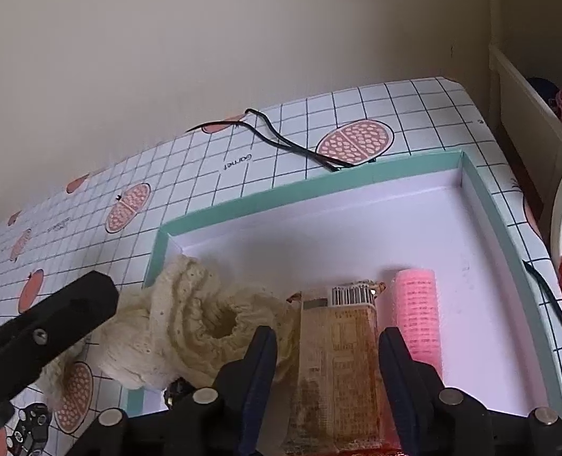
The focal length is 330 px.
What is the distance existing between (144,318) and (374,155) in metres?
0.207

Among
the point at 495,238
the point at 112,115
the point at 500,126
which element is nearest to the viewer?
the point at 495,238

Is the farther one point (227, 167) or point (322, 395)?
point (227, 167)

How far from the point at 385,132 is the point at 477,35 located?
0.732 feet

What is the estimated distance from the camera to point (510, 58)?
11.57 inches

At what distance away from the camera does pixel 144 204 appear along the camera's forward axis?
0.337 m

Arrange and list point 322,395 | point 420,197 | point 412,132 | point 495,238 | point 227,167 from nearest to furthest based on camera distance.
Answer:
1. point 322,395
2. point 495,238
3. point 420,197
4. point 412,132
5. point 227,167

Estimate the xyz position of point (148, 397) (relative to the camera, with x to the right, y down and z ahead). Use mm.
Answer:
(-89, 107, 179)

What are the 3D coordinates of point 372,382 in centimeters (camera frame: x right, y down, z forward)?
(3.7, 6.4, 12.0)

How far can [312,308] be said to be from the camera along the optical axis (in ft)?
0.508

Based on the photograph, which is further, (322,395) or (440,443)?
(322,395)

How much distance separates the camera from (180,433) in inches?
2.50

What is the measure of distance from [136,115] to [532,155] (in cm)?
54.5

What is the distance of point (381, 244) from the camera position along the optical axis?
196 millimetres

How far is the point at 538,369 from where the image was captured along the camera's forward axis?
106 millimetres

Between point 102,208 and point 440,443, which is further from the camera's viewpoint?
point 102,208

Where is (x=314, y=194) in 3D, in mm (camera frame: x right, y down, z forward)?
(23, -22, 219)

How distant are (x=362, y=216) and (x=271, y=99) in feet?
0.939

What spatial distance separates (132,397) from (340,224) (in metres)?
0.177

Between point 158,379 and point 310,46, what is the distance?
0.387m

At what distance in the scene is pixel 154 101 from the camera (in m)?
0.443

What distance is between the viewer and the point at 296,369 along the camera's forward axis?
143mm

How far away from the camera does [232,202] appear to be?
229mm
